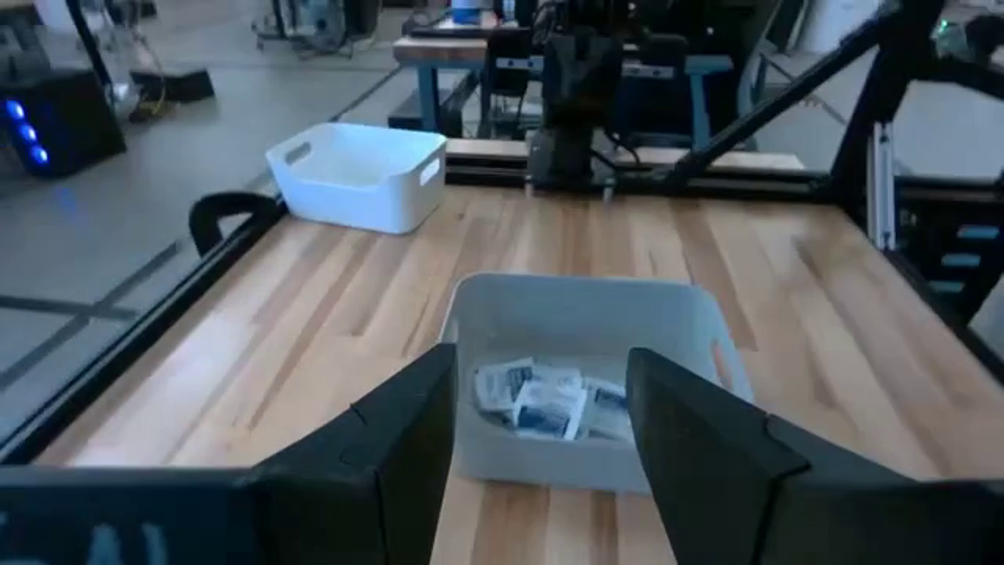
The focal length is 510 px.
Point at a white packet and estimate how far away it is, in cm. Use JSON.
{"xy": [549, 408], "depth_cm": 38.9}
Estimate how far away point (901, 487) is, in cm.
4.5
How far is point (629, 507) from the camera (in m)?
0.329
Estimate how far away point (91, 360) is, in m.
0.413
